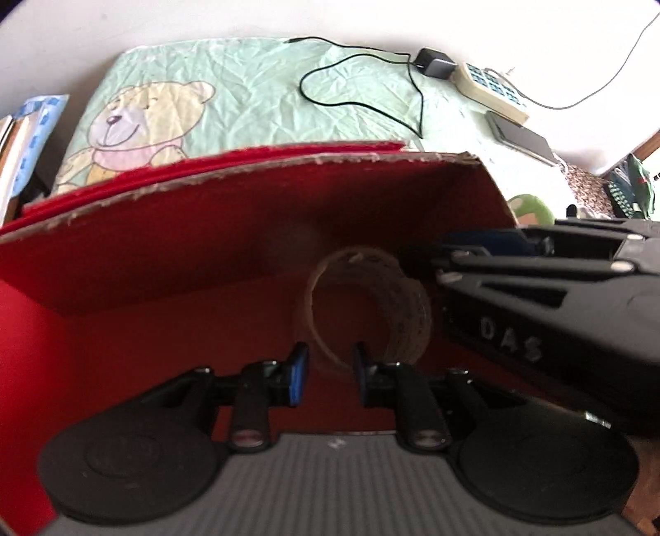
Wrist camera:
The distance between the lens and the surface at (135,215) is 10.9 cm.
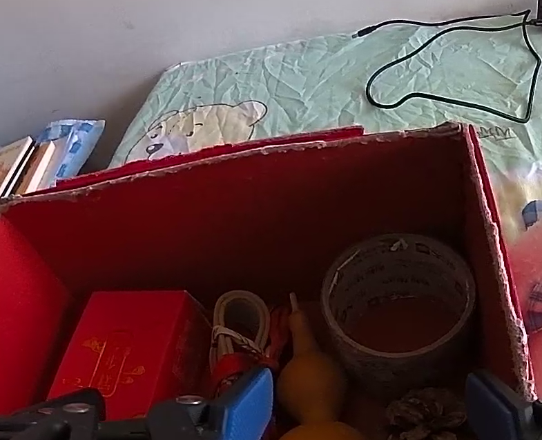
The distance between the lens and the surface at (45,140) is 67.1 cm.
